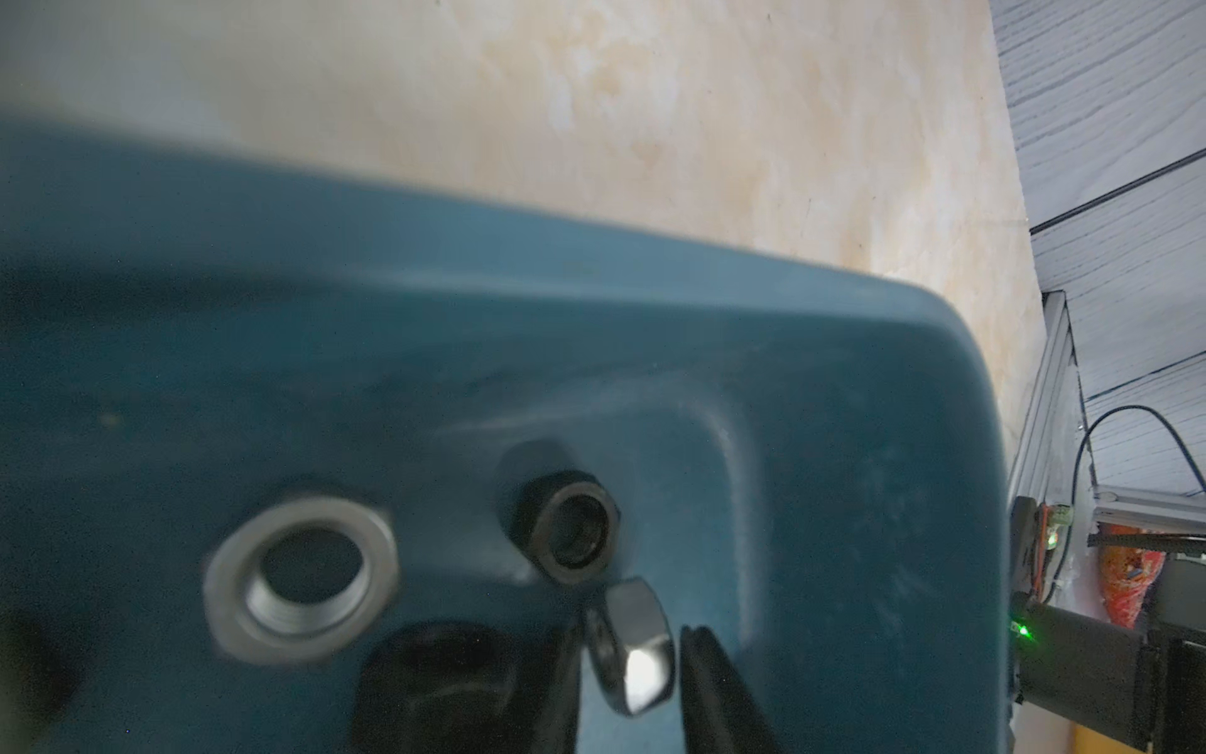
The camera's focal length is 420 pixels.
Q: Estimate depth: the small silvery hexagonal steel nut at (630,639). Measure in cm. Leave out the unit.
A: 8.2
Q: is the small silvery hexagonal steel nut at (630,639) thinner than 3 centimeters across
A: yes
